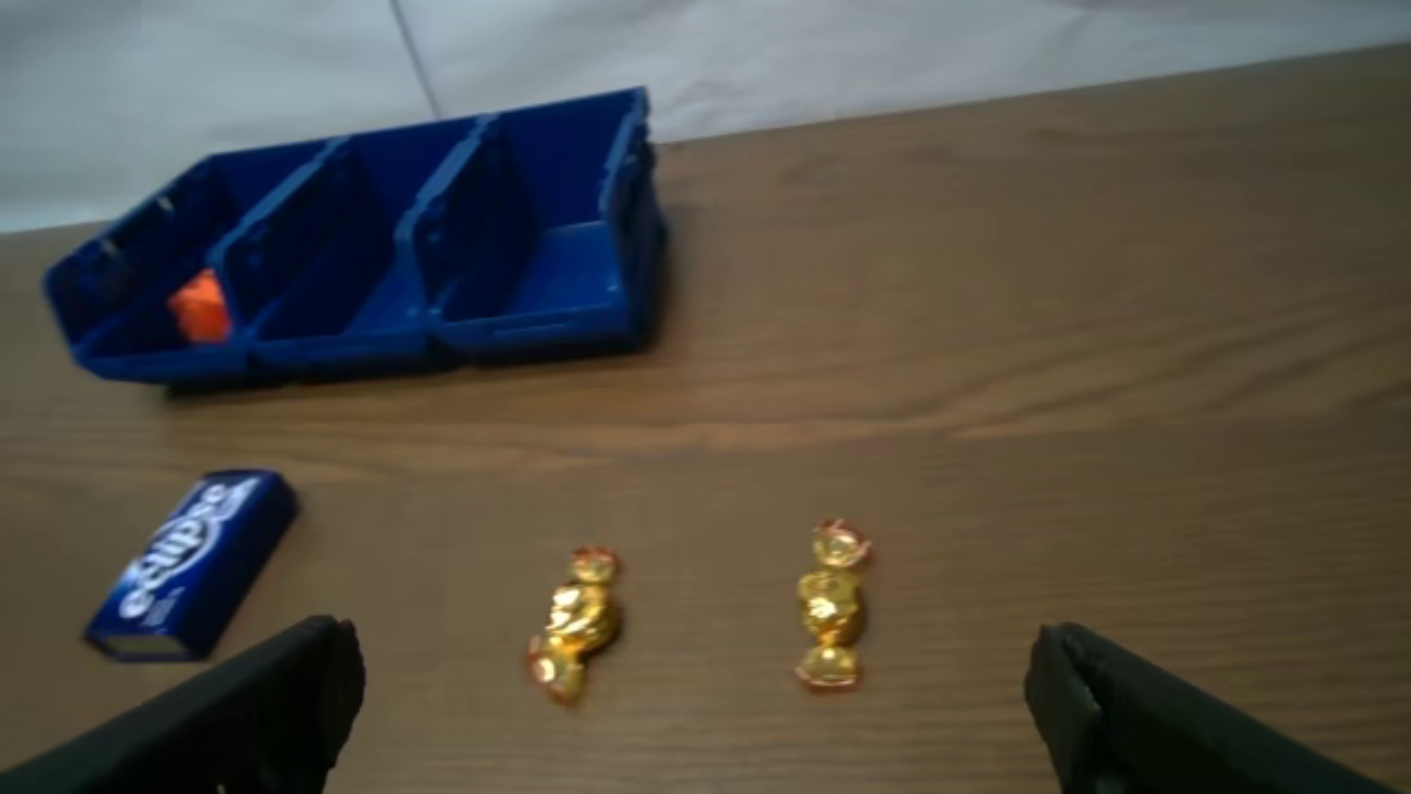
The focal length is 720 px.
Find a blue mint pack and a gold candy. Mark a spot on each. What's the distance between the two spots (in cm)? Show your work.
Blue mint pack: pixel (179, 592), depth ≈ 26.3 cm
Gold candy: pixel (830, 587), depth ≈ 23.5 cm
Difference across the image ≈ 23.4 cm
Depth difference = 26.3 - 23.5 = 2.8 cm
Distance = sqrt(difference across the image^2 + depth difference^2) = sqrt(23.4^2 + 2.8^2) = 23.6 cm
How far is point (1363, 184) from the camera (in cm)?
37.4
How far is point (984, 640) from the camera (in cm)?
22.4
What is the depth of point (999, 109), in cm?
51.7
